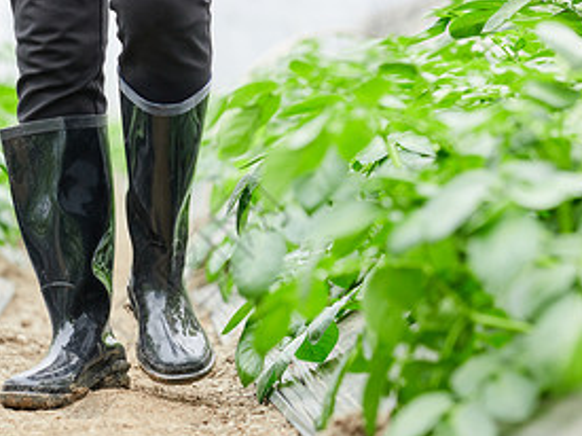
Looking at this picture, how long is the green leaf located at column 443, row 210?
1. 6 centimeters
2. 2 centimeters
3. 11 centimeters
4. 3 centimeters
3. 11 centimeters
Whats the length of the black rubber boot located at column 66, row 257
1. 37 centimeters
2. 113 centimeters
3. 65 centimeters
1. 37 centimeters
How wide should I open the fingers to get around the black rubber boot located at column 66, row 257?
1. 3 centimeters
2. 11 centimeters
3. 6 centimeters
4. 20 centimeters
2. 11 centimeters
